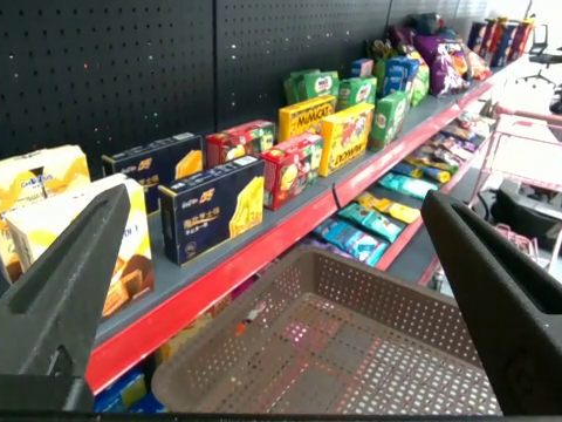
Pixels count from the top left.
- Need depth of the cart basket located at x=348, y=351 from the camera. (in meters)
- 0.552 m
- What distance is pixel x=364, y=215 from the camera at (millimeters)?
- 1330 mm
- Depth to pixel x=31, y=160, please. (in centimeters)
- 38.9 cm
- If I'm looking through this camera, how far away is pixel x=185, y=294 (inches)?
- 17.6 in
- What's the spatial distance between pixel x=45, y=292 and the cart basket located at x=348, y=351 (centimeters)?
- 52.9 cm
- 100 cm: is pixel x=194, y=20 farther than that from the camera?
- No
